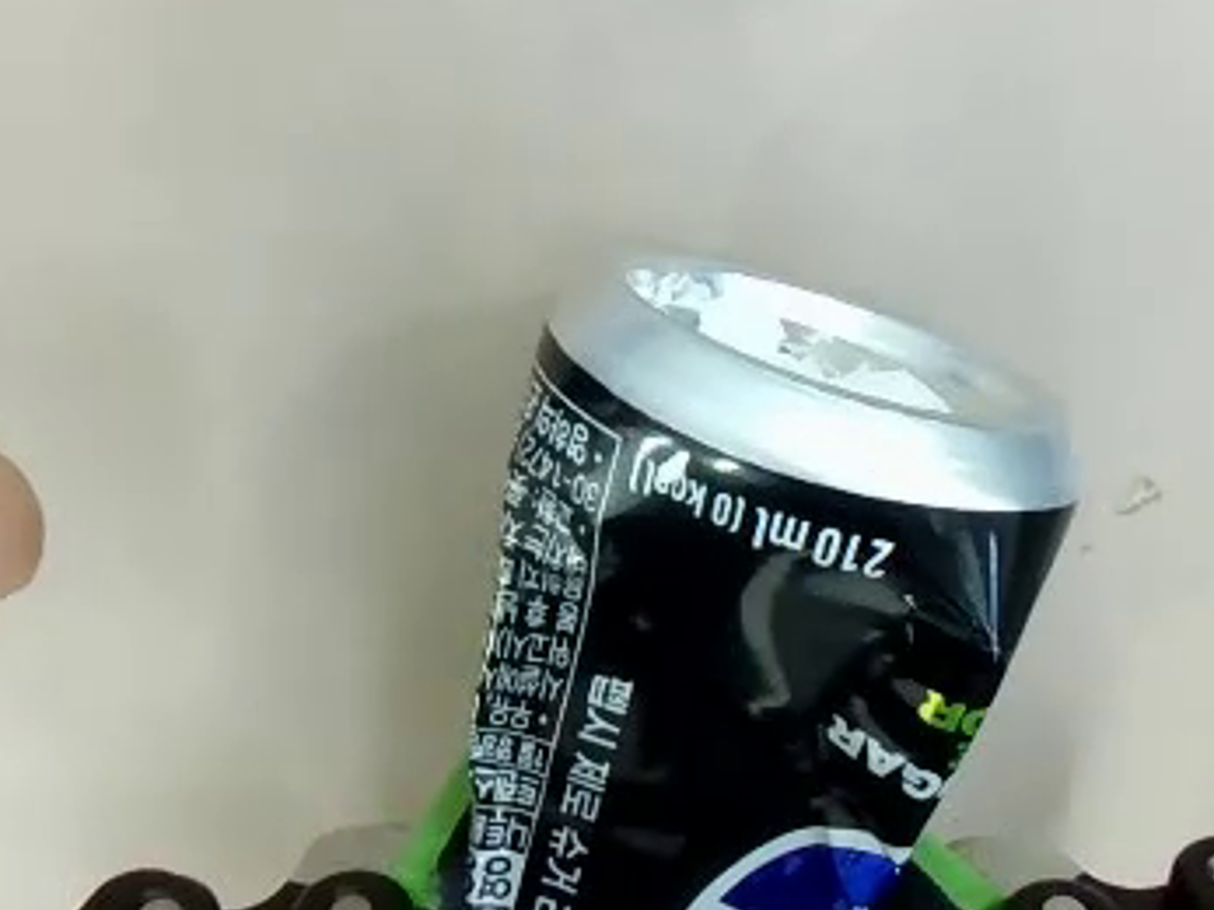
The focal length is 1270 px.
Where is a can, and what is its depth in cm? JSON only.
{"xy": [781, 530], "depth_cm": 9.6}
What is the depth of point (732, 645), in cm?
9.9
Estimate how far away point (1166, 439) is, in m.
0.15
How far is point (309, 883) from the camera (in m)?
0.12
